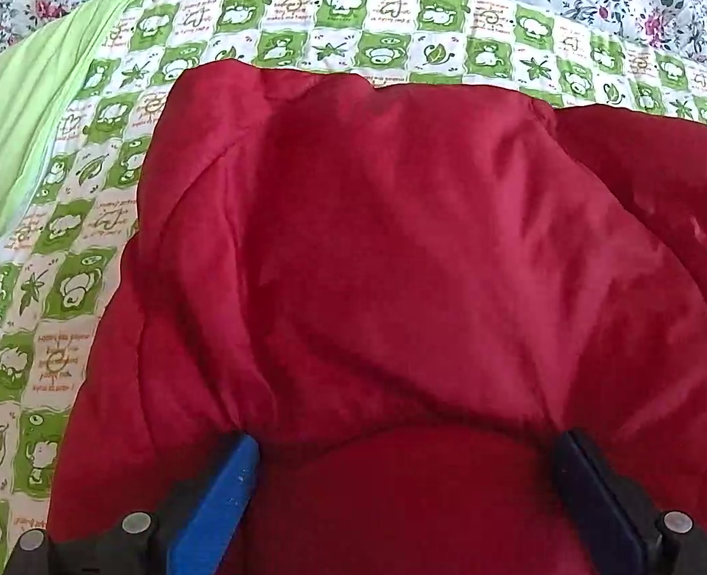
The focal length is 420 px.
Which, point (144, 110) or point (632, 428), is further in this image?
point (144, 110)

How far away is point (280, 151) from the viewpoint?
0.389 ft

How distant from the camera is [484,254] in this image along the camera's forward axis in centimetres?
10.0

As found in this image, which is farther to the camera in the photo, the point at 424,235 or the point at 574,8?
the point at 574,8

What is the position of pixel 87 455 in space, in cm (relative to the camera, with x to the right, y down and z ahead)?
(-7.5, 4.3, 9.2)

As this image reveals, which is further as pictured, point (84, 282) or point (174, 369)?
point (84, 282)

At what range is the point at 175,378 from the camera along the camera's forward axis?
0.100m

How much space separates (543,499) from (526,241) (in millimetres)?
66

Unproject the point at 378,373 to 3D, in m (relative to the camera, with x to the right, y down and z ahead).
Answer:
(0.006, 0.020, 0.095)

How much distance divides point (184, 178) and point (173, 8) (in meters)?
0.288

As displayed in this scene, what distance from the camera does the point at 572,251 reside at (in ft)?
0.350

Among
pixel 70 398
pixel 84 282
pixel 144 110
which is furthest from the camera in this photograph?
pixel 144 110

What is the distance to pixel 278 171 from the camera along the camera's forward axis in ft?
0.379

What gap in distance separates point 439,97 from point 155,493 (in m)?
0.141

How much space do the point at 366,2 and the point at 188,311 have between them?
0.984 ft

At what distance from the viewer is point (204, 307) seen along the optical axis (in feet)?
0.334

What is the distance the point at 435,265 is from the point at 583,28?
35.8 cm

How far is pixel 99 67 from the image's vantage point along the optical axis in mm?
275

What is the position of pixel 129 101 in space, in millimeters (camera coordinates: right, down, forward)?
(-174, -143, 265)

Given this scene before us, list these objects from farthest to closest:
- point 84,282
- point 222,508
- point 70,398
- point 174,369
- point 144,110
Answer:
point 144,110 → point 84,282 → point 70,398 → point 174,369 → point 222,508

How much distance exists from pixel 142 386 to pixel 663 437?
0.141 m

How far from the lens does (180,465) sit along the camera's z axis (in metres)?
0.094

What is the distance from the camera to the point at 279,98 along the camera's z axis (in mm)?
129
